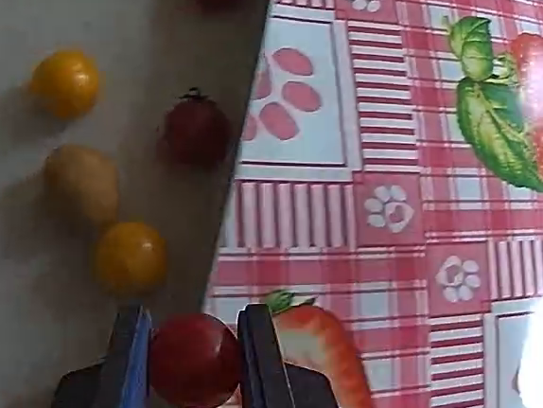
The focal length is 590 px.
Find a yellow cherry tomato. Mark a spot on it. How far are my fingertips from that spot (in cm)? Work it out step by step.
Where the fingertips would meet: pixel (193, 324), depth: about 13.1 cm
Yellow cherry tomato: pixel (65, 83), depth: about 18.8 cm
Forward = object depth - fingertip depth = 18.8 - 13.1 = 5.7 cm
Right of the fingertips: about -4.2 cm
Down from the fingertips: about -6.4 cm
Straight-line distance = sqrt(forward^2 + right^2 + down^2) = sqrt(5.7^2 + (-4.2)^2 + (-6.4)^2) = 9.5 cm
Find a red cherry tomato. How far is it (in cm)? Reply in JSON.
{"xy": [191, 352], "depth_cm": 10.9}
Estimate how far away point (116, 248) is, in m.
0.178
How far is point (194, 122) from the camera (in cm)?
19.5
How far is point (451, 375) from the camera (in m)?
0.204
